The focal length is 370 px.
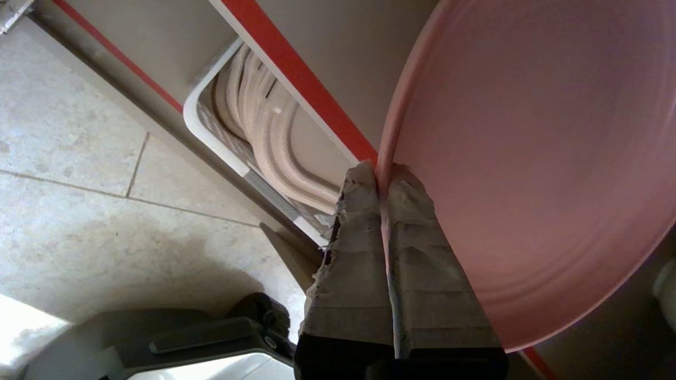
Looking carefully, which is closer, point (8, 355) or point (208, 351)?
point (208, 351)

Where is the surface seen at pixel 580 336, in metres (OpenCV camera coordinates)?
(0.247, 0.149, 0.362)

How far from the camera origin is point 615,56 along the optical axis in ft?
0.59

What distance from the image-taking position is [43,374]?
19.41 inches

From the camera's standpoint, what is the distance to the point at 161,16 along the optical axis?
0.48 meters

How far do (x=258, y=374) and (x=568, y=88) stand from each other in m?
0.49

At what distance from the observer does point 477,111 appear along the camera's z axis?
0.17m

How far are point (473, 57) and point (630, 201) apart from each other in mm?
131

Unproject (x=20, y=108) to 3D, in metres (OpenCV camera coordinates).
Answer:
(-0.410, -0.106, 0.488)

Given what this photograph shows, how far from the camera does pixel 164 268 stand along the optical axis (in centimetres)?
64.1

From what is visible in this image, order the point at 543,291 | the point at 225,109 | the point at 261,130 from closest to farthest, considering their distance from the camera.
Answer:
the point at 543,291, the point at 261,130, the point at 225,109

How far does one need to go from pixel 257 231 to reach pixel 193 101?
0.40 metres

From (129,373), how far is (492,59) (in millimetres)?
500

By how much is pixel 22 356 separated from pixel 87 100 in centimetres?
41.4

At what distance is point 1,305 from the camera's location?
0.55m

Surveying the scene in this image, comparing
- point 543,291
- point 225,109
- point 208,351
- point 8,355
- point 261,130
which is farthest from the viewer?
point 8,355

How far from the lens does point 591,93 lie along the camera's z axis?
0.616 feet

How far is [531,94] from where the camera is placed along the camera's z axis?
0.584 ft

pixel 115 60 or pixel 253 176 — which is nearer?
pixel 253 176

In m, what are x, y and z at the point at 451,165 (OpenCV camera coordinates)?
(0.054, -0.012, 0.175)

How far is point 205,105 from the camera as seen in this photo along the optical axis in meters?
0.34

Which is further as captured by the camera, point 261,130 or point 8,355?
point 8,355

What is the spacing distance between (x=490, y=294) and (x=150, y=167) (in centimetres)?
54.5
